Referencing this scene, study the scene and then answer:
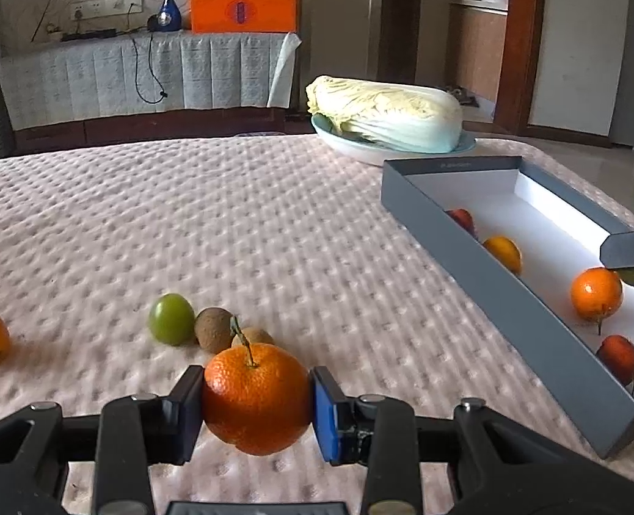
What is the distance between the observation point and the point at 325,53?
208.0cm

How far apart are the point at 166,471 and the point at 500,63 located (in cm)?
326.3

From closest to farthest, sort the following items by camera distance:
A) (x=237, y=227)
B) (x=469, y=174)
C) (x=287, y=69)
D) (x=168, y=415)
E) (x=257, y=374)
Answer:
(x=168, y=415)
(x=257, y=374)
(x=237, y=227)
(x=469, y=174)
(x=287, y=69)

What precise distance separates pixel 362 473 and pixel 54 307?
22.0cm

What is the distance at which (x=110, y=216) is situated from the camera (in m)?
0.379

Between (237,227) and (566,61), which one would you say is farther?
(566,61)

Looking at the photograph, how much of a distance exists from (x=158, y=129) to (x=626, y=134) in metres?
3.222

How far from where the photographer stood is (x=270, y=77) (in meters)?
1.716

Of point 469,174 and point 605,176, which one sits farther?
point 605,176

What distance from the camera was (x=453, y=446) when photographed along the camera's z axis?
3.68 inches

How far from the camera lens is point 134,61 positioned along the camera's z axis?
1557mm

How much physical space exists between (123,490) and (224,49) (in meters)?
1.786

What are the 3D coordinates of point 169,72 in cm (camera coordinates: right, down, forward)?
(-55.7, -72.9, 161.6)

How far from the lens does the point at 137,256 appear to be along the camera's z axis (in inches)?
12.83

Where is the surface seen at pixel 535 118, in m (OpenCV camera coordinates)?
(1.400, -0.873, 2.554)

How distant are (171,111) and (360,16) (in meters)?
1.051

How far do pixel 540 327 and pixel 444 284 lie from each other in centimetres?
9.3

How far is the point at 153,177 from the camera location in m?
0.455

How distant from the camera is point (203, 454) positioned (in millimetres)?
191

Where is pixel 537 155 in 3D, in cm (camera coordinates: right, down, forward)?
(33.8, -15.5, 62.6)

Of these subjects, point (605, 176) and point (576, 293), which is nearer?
point (576, 293)

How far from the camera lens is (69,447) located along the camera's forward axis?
3.24 inches

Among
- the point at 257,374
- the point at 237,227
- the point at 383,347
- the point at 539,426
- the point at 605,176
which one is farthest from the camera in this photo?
the point at 605,176
